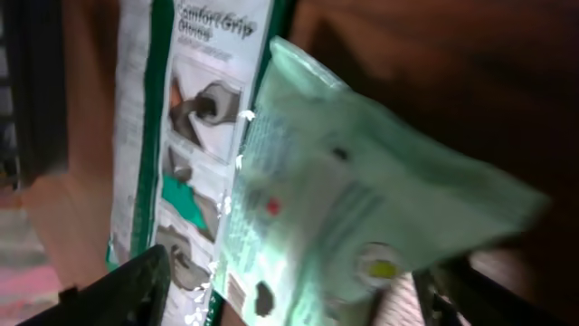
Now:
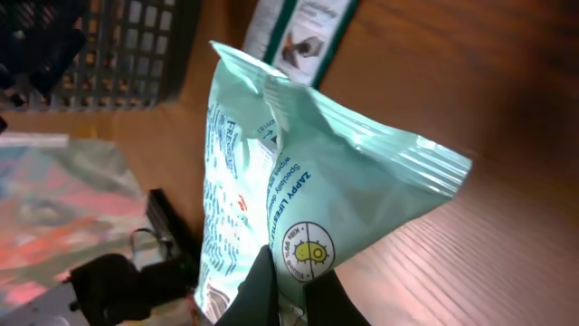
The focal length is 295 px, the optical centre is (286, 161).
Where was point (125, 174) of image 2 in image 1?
hidden
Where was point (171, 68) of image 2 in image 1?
[37, 129]
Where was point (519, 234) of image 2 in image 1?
out of view
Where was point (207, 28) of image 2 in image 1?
[76, 64]
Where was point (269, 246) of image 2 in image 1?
moved
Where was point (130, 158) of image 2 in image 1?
[41, 235]
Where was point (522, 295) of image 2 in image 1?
out of view
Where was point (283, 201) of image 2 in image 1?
moved
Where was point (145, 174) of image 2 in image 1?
[57, 260]
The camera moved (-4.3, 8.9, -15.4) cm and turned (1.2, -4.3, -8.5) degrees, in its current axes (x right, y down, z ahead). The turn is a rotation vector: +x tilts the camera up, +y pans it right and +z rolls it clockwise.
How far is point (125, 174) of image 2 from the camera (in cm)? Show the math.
Same point in image 1: hidden, so can't triangulate
Depth ≈ 94.6 cm
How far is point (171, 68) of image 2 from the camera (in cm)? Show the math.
Same point in image 1: (37, 129)
Lens distortion: small
Without the rotation = (37, 129) rotated by (-1.2, 4.3, 8.5) degrees = (80, 104)
Shift in x = 80 − 171 = -91 px
Pixels from centre = 80 − 286 = -206 px
Depth = (focal length × move right − pixels from centre × move ahead) / shift = (295 × (-4.3) − (-206) × (-15.4)) / (-91) = (-1268.5 − 3172.4) / (-91) = -4440.9 / (-91) = 48.8 cm
